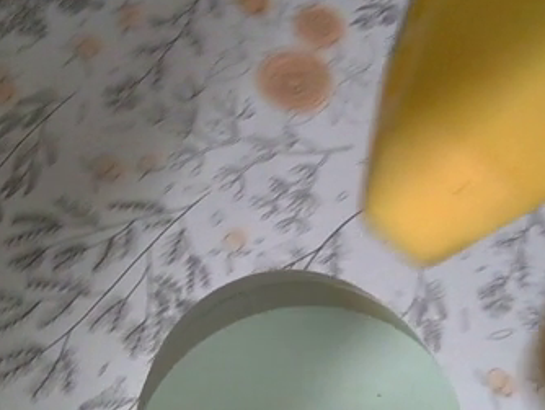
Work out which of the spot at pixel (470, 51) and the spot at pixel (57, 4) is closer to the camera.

spot at pixel (470, 51)

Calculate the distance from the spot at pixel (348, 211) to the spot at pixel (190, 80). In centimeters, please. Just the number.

10.2

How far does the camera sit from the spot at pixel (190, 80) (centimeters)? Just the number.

32.2

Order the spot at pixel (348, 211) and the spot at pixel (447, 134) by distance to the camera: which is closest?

spot at pixel (447, 134)

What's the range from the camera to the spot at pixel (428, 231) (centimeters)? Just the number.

10.2

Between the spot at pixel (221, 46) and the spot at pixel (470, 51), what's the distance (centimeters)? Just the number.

24.9

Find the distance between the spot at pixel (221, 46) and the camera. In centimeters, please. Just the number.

33.4

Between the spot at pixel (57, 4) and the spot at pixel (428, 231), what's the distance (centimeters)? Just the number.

28.3

